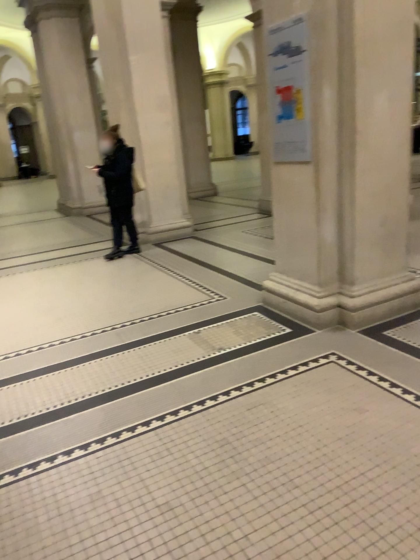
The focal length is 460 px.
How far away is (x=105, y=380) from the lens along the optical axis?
2.88 meters

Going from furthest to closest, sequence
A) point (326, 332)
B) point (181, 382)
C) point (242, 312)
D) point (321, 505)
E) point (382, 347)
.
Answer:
point (242, 312) > point (326, 332) > point (382, 347) > point (181, 382) > point (321, 505)

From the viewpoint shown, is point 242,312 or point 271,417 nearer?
point 271,417

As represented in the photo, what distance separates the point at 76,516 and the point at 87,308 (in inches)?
99.9

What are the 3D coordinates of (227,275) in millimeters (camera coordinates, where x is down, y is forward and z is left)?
(18, 4738, -189)

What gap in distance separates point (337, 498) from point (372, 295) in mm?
1814

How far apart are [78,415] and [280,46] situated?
2714mm

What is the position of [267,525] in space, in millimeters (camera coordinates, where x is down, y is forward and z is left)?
(930, 1712, -214)

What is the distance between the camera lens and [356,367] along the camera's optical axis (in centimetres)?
276

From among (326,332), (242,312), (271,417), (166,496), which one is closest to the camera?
(166,496)

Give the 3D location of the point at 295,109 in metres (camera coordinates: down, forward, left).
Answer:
(-1.15, 3.23, -0.60)

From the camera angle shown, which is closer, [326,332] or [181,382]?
[181,382]

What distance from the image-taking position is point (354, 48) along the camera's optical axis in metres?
2.89

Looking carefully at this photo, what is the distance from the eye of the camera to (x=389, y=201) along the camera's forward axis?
3.20 meters

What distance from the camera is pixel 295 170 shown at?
3.34 m

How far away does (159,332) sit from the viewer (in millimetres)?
3543

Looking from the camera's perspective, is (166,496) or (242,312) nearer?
(166,496)

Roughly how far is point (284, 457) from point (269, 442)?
13 centimetres

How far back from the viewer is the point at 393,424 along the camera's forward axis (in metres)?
2.19

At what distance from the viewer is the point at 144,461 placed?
211 cm

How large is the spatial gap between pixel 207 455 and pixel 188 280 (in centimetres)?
272

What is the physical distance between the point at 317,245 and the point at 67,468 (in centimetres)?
219

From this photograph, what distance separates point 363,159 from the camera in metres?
3.10
